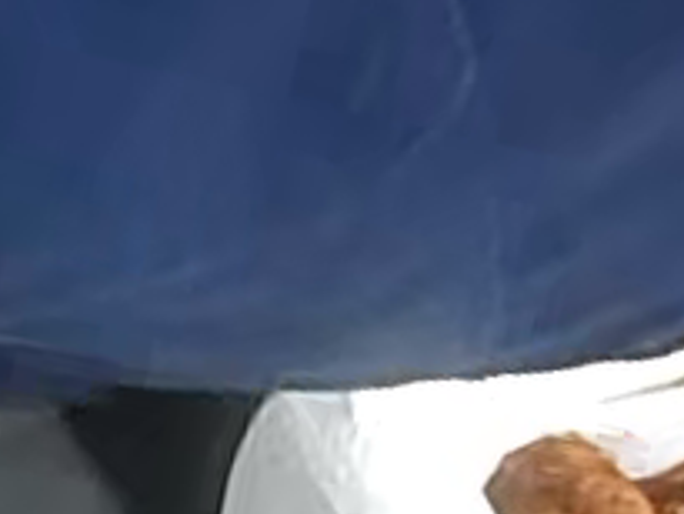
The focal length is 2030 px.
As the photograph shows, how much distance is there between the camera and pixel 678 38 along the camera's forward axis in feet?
0.76

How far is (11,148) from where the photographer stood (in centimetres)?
19.3

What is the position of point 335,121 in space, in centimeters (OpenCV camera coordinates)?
(-0.1, -1.4, 21.1)

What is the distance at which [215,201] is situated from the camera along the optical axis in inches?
8.37

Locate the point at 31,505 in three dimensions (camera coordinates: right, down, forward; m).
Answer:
(-0.082, 0.066, 0.535)

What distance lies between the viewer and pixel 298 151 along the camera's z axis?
0.21 metres

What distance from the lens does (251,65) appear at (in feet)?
0.66

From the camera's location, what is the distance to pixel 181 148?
204mm

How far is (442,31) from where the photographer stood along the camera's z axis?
20.5cm

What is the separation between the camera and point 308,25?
0.654 feet

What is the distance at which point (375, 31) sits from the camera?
0.667ft

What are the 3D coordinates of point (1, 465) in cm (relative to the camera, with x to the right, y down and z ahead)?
(-9.1, 5.6, 54.0)
